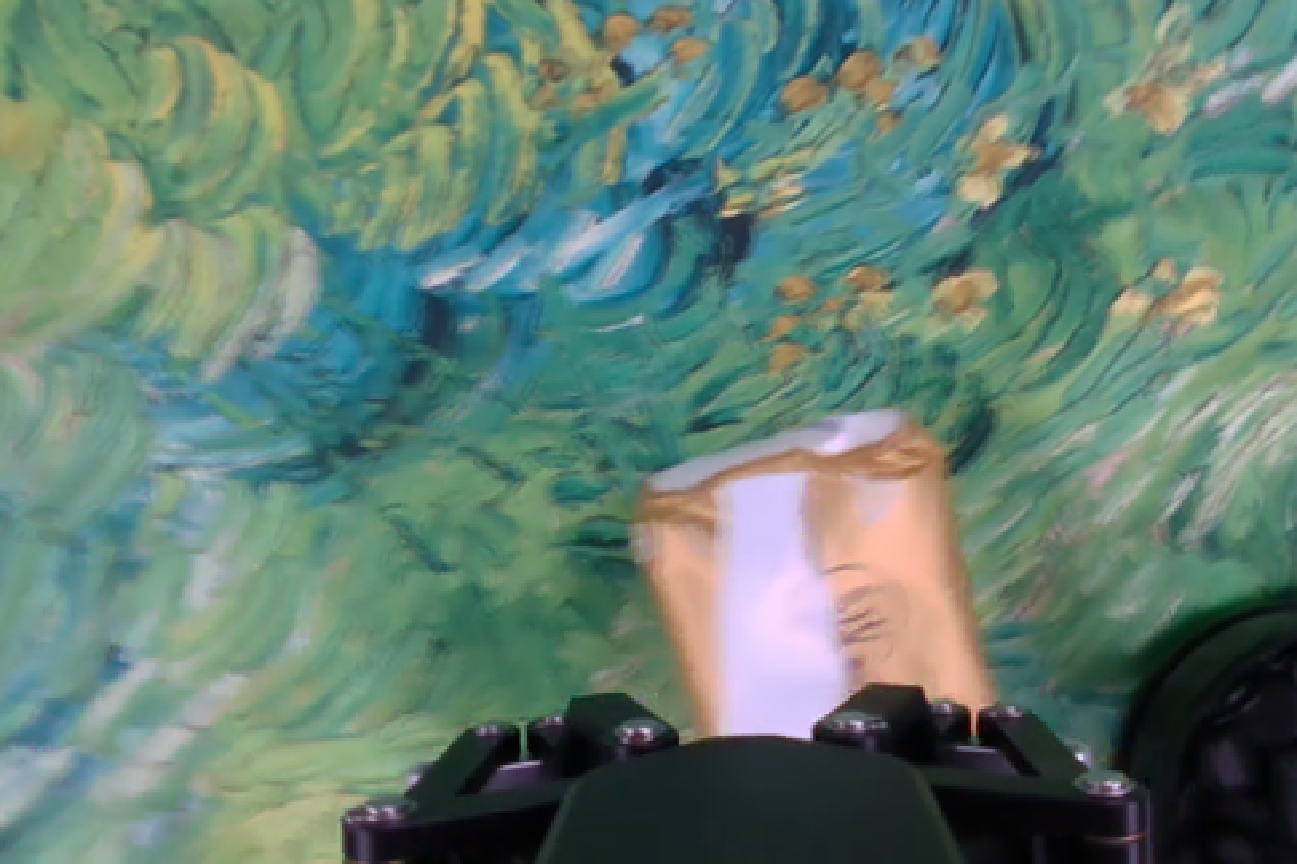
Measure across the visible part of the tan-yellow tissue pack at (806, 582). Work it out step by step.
Real size ≈ 9.2 cm
Endpoints: (662, 613), (957, 551)
Apparent size = sqrt((957 - 662)^2 + (613 - 551)^2) = 301 px
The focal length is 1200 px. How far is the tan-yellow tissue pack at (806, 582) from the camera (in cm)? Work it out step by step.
Depth = focal length * real size / apparent size = 1200 * 9.2 / 301 = 36.7 cm
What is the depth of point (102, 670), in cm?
40.4
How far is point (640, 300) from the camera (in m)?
0.410
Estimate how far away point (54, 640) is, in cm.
40.3
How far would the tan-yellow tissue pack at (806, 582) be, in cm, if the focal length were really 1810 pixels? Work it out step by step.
Depth = focal length * real size / apparent size = 1810 * 9.2 / 301 = 55.3 cm
